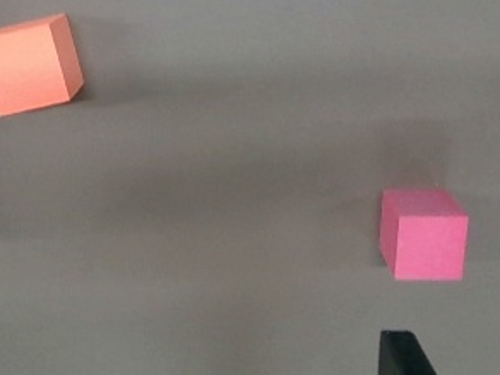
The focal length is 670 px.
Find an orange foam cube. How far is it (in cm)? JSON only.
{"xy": [29, 57], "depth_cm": 51.1}
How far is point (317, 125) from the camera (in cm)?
58.9
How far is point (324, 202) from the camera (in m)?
0.61
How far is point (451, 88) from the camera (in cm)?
58.2
